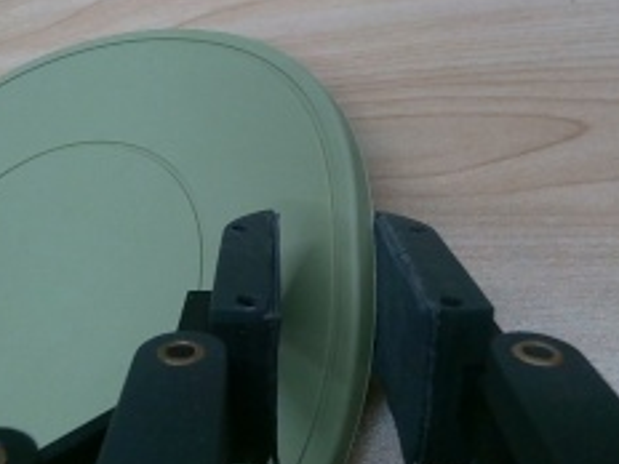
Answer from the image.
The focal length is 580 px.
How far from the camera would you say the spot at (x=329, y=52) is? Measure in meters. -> 0.154 meters.
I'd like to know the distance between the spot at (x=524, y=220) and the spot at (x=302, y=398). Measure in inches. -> 2.5 inches.
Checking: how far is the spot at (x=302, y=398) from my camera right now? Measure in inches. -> 3.6 inches.
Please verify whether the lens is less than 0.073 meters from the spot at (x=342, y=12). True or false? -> False.
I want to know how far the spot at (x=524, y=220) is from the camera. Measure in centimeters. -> 12.3 centimeters.
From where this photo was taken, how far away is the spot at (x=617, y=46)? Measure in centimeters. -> 13.6 centimeters.
